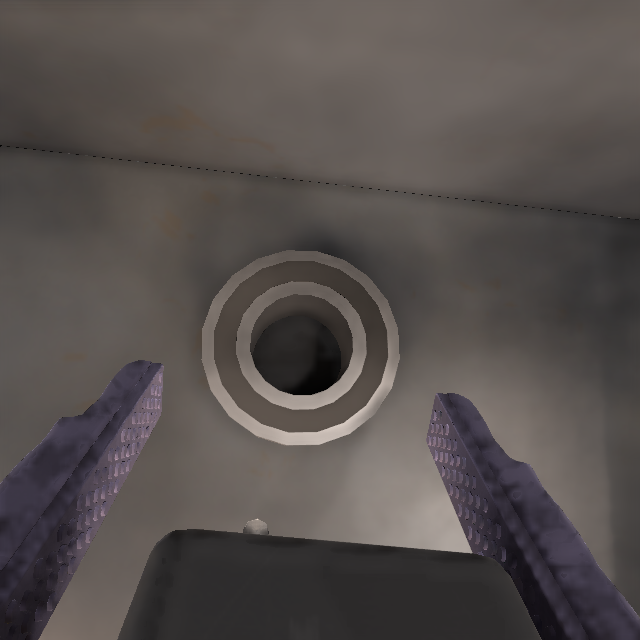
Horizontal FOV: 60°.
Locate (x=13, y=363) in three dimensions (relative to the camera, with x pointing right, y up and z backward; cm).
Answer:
(-12.3, -1.7, -22.1)

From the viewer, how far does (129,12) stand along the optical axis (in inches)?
6.30

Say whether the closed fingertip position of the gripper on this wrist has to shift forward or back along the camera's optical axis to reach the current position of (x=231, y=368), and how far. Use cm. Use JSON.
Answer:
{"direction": "forward", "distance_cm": 2.8}

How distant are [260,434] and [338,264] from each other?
0.068 m

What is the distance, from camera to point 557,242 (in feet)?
0.836

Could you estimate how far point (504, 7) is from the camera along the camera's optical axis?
0.147 m

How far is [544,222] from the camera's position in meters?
0.256

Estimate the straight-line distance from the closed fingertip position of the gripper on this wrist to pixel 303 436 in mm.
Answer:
29

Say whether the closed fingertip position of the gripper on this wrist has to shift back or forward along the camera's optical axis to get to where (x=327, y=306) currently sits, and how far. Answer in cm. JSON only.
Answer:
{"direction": "forward", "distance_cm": 4.2}

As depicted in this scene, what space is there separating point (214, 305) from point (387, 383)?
6.8cm

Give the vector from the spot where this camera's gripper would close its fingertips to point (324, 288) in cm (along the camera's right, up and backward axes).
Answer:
(0.8, 3.7, -3.8)

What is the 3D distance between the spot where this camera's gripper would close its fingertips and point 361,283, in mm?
59

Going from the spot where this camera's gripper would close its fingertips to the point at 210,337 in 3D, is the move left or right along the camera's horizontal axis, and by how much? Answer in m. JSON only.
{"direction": "left", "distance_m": 0.033}

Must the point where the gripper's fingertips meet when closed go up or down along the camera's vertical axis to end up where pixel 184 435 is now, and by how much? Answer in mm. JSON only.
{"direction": "down", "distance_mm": 21}

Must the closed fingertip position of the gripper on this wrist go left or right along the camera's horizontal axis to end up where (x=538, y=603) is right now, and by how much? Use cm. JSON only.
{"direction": "right", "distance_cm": 4.3}

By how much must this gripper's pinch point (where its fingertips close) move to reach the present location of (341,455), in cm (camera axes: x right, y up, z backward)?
(1.5, -3.0, -5.8)

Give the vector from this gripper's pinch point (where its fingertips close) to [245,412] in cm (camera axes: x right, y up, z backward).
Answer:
(-1.9, -0.7, -2.5)

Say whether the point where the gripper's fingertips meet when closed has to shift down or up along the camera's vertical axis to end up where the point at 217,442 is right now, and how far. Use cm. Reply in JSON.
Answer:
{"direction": "down", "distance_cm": 2.4}

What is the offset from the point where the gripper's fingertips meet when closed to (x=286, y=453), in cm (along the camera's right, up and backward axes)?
(-0.7, -2.9, -5.6)

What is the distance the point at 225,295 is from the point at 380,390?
0.216ft
